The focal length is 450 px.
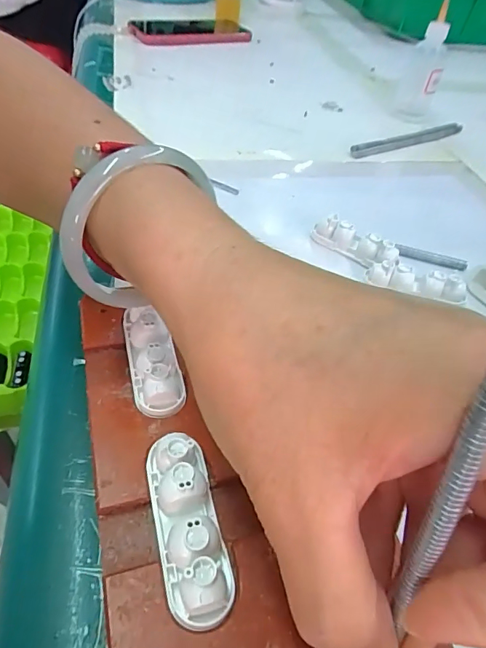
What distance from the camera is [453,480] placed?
0.089m

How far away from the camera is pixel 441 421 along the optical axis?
0.087 meters

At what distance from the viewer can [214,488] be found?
0.165 meters

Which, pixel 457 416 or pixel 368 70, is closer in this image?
pixel 457 416

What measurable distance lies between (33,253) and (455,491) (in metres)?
0.732

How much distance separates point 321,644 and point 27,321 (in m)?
0.588

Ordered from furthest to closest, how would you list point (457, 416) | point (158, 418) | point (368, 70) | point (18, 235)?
point (18, 235) → point (368, 70) → point (158, 418) → point (457, 416)

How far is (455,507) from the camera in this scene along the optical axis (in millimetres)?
90

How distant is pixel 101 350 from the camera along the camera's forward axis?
0.661 ft

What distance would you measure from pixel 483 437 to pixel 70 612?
142mm

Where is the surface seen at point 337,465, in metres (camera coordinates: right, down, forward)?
(0.021, 0.031, 0.097)

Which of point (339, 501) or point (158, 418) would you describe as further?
point (158, 418)

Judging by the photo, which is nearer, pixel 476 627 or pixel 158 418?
pixel 476 627

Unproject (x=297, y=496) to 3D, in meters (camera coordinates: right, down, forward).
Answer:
(0.012, 0.037, 0.097)

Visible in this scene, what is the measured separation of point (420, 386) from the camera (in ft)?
0.291

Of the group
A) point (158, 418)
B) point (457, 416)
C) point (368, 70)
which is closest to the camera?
point (457, 416)

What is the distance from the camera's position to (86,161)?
0.466ft

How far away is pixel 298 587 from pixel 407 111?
51.4 centimetres

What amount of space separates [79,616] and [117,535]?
27mm

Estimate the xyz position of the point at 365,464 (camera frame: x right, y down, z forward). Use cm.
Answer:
(2.7, 3.1, 9.8)

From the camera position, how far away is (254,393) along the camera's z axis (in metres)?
0.100

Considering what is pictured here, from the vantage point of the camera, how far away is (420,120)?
486 millimetres

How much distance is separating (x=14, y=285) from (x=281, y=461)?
2.164 feet
